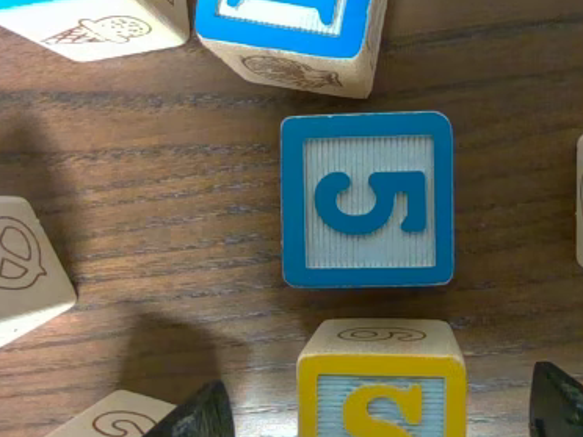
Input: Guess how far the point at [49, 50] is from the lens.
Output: Depth: 13.4 centimeters.
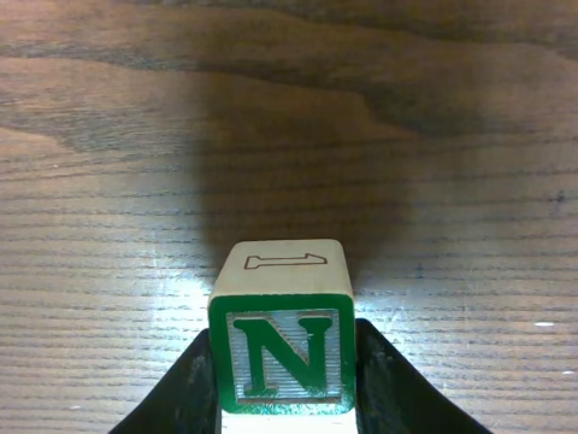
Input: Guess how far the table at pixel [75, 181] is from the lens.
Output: Depth: 10.4 centimeters.
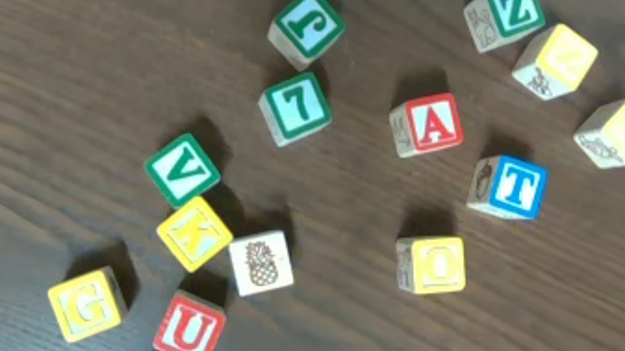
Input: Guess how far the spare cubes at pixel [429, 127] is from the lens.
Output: Depth: 34.5 centimeters.
